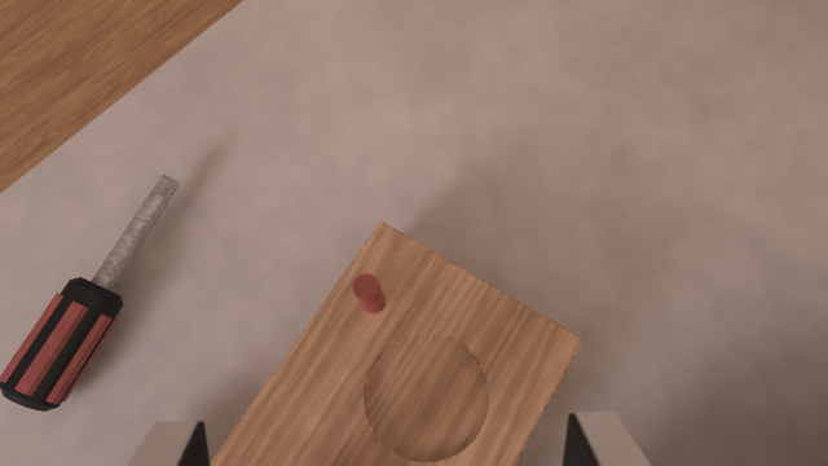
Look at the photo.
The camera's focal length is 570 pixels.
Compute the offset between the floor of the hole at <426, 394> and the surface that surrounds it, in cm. 0.3 centimetres
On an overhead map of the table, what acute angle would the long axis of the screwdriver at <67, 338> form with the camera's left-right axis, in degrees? 66 degrees
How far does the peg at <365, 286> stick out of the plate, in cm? 2.2 centimetres
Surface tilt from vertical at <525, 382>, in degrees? 90 degrees
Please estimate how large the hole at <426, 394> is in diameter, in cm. 4.6 centimetres
